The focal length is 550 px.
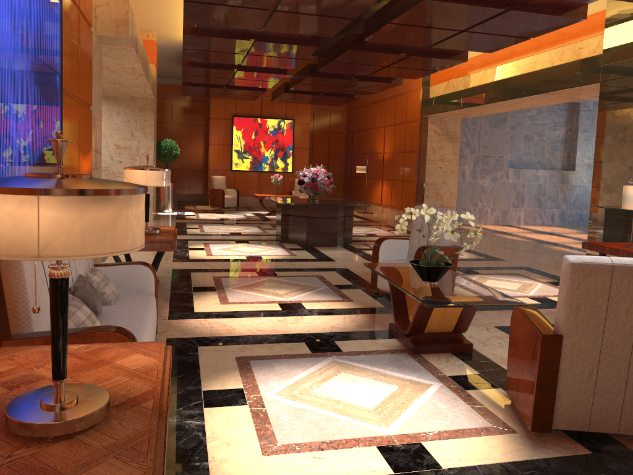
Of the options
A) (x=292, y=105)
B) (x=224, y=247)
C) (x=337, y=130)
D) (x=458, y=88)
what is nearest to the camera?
(x=224, y=247)

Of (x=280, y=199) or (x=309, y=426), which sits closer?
(x=309, y=426)

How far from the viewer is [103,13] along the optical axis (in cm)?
616

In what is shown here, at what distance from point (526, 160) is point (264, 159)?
25.8 ft

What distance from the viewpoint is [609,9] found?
7.89 metres

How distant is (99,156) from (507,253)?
6.69 m

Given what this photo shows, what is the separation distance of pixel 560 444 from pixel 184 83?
12.9 meters

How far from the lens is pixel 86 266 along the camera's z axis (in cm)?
359

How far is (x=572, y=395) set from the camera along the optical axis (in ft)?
9.04

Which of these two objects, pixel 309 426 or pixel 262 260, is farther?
pixel 262 260

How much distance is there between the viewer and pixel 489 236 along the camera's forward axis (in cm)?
1186

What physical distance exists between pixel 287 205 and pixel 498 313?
4.94 m

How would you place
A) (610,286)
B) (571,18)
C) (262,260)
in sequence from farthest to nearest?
(262,260) → (571,18) → (610,286)

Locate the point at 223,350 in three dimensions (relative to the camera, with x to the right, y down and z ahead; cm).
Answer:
(-67, 98, 395)

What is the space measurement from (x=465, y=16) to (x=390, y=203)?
9.55 metres

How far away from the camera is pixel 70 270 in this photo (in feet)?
10.2

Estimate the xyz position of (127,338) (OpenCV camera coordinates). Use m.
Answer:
(-0.84, 0.54, 2.42)

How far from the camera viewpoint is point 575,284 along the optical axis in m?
2.63

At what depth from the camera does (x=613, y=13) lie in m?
7.80

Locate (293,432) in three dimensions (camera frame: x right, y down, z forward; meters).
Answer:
(-0.12, 1.10, 2.78)

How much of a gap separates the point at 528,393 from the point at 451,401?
51cm

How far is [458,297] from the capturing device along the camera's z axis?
149 inches
